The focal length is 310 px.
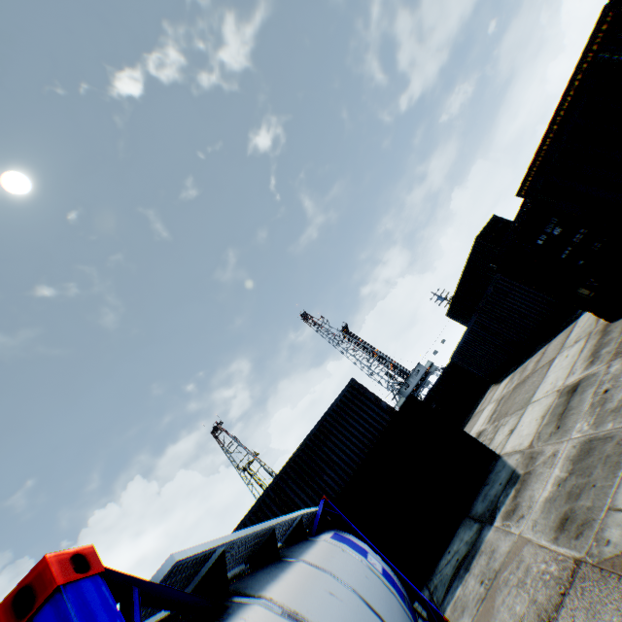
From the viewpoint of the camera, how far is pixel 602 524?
371 cm

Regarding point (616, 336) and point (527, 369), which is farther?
point (527, 369)

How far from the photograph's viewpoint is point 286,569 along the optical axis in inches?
131

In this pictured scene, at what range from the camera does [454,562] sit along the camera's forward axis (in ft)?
23.9

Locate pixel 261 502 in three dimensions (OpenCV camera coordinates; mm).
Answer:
(-2208, 8636, 13992)

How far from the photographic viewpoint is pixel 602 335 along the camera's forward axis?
7.60 m

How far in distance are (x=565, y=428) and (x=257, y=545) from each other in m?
6.31

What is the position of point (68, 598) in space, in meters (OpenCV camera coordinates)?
(-0.88, 1.04, 1.12)

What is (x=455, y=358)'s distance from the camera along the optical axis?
2117cm

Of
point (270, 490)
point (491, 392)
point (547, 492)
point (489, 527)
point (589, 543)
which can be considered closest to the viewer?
point (589, 543)

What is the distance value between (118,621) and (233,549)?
2.25 metres

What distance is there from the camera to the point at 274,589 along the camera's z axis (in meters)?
2.71

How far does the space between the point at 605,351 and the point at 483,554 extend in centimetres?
501

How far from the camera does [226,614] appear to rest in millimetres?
2174

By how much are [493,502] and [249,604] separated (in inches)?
287

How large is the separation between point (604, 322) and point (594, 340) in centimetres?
61

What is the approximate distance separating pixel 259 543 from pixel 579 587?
3632 millimetres

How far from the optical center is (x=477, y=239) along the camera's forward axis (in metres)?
22.3

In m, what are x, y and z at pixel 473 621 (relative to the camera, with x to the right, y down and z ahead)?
(2.60, 4.95, 4.96)

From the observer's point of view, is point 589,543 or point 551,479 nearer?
point 589,543

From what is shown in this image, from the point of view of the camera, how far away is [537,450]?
6848 mm

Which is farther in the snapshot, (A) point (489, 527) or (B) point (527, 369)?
(B) point (527, 369)

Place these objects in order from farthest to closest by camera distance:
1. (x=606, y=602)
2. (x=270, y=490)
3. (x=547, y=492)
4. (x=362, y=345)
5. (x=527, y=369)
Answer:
(x=362, y=345) → (x=270, y=490) → (x=527, y=369) → (x=547, y=492) → (x=606, y=602)
